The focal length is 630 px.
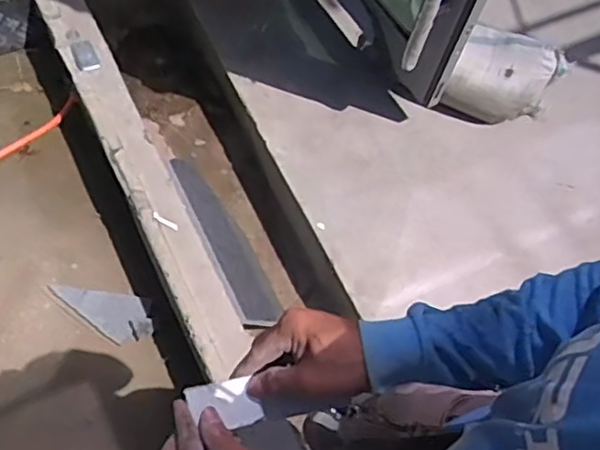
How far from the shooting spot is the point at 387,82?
2.008m

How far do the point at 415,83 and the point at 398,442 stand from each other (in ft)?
4.427

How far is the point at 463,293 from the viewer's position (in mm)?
1744

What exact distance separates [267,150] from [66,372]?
0.843 meters

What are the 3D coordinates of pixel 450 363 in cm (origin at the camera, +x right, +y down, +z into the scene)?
(11.9, 10.9, 49.4)

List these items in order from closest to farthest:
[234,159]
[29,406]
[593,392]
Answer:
[593,392]
[29,406]
[234,159]

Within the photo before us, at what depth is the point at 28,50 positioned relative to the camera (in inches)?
84.18

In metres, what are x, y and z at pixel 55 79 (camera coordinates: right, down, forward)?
(-0.802, -0.477, 2.077)

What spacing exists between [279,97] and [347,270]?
60.3cm

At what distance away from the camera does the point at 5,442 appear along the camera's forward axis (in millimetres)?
1588

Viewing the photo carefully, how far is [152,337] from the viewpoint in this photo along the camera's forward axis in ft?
5.660

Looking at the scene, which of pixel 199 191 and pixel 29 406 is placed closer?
pixel 29 406

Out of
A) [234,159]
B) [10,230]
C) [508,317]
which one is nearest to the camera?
[508,317]

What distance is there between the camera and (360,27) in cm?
208.3

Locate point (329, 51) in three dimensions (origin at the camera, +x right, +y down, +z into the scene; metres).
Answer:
(0.097, -0.570, 2.092)

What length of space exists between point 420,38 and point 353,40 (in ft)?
1.641

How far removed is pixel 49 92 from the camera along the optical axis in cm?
210.3

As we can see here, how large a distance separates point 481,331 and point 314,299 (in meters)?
1.393

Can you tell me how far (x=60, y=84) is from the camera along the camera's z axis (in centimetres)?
206.3

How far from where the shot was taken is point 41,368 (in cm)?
168.3

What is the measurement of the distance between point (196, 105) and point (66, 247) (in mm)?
672

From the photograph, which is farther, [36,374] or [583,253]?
[583,253]

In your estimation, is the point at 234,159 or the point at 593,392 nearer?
the point at 593,392
